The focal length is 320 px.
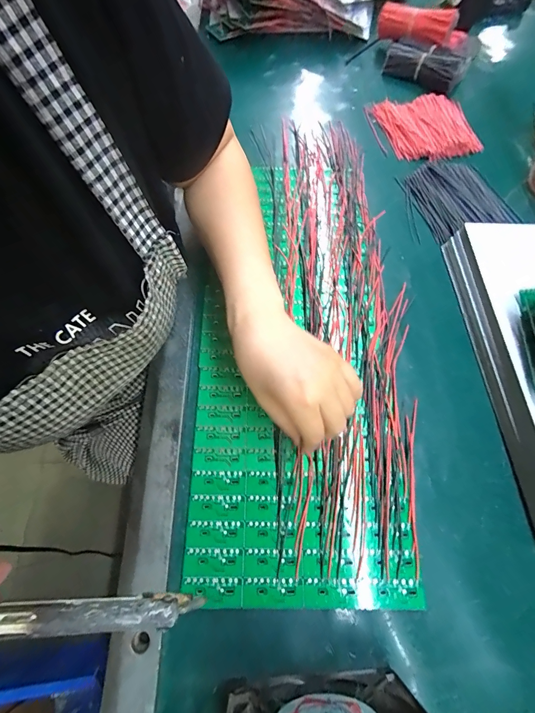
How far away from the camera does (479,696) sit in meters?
0.237

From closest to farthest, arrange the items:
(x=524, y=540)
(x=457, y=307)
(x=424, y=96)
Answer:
(x=524, y=540) < (x=457, y=307) < (x=424, y=96)

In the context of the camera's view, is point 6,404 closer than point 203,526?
Yes

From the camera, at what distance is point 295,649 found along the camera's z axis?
0.248 m

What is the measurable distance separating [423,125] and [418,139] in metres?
0.034

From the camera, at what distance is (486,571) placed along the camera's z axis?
271 millimetres

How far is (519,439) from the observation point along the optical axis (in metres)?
0.294

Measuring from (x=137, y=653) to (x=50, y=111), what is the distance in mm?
339

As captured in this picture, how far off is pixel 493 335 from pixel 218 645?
0.366 meters

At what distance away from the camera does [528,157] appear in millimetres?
489

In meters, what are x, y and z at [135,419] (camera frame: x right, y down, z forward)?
(-0.172, 0.082, 0.421)

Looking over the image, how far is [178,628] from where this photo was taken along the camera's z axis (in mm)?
249

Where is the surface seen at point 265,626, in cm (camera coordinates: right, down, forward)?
(-0.2, 21.3, 25.5)

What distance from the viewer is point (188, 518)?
0.274m

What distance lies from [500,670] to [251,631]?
0.190 meters

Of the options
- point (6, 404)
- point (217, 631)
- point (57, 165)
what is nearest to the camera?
point (57, 165)

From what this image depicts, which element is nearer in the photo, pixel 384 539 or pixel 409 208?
pixel 384 539

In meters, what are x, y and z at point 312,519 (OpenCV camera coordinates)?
(0.039, 0.140, 0.278)

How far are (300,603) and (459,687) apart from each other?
12.7 cm

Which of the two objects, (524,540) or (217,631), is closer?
(217,631)

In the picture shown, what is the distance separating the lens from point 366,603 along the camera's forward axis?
254 mm

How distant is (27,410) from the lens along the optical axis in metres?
0.211

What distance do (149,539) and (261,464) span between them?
0.107 meters
